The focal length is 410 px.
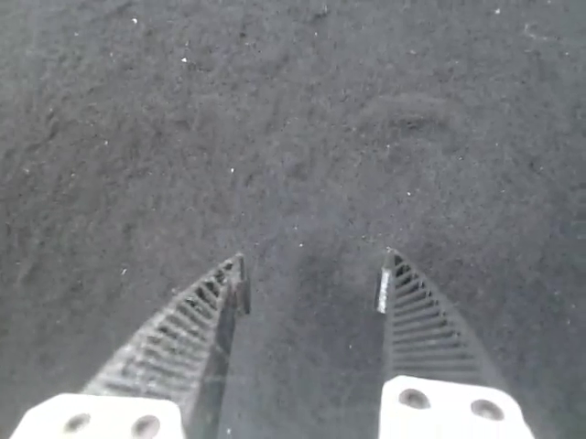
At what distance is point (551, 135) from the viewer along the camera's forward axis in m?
0.151

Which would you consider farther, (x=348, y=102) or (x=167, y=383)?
(x=348, y=102)

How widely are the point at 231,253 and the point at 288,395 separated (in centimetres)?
5.2

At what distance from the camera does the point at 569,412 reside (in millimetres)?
136

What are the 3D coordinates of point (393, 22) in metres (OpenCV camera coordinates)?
(0.040, -0.073, 0.159)

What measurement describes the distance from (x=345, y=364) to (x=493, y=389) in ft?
0.216

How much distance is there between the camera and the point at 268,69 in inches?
6.25

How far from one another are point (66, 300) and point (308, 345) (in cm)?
8.8

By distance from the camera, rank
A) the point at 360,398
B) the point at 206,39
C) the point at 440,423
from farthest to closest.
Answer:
the point at 206,39
the point at 360,398
the point at 440,423

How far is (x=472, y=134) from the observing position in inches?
5.98

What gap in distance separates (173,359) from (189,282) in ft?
0.204

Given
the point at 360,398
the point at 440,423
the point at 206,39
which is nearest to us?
the point at 440,423

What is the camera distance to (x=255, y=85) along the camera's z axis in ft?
0.518

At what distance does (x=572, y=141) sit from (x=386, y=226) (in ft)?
0.243

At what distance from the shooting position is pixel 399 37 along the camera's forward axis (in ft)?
0.520

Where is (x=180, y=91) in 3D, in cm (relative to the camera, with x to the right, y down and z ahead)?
(-4.1, -4.6, 15.9)

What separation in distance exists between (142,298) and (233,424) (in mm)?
53

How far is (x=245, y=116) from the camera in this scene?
0.156 metres

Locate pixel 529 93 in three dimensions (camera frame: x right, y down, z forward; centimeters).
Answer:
(8.9, -4.4, 15.3)

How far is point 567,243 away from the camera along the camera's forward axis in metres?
0.145

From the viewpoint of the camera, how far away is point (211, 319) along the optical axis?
100mm

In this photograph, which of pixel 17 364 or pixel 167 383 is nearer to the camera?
pixel 167 383

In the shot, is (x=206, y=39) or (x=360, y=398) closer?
(x=360, y=398)
